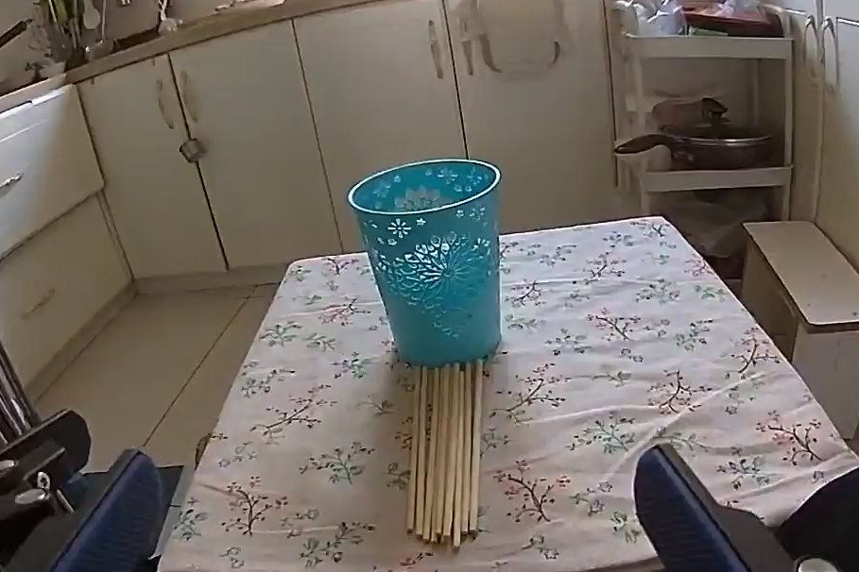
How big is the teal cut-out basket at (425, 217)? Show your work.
Real size ≈ 19.3 cm
Edge pixels: (424, 162), (424, 366)
Size in the image = 366 − 162 = 204 px
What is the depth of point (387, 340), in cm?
57.8
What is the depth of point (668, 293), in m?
0.55
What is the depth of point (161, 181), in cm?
155.1
